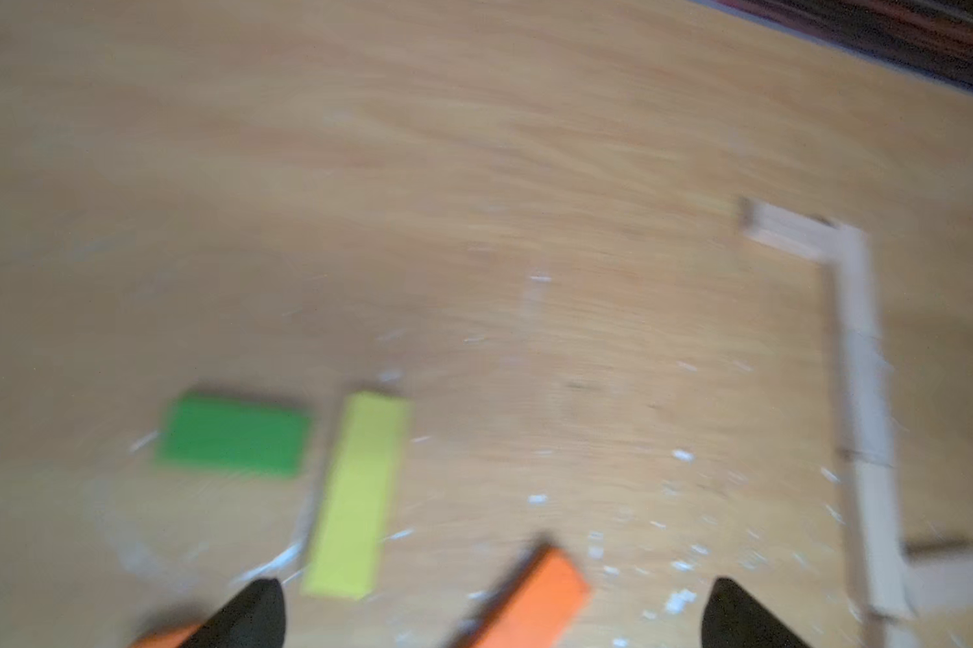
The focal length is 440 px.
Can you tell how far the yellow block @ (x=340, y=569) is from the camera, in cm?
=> It's about 20.7cm away.
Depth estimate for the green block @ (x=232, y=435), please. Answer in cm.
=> 20.7cm.
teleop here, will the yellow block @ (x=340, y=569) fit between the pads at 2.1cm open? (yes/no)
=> no
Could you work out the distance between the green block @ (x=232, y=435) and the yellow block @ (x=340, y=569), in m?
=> About 0.079m.
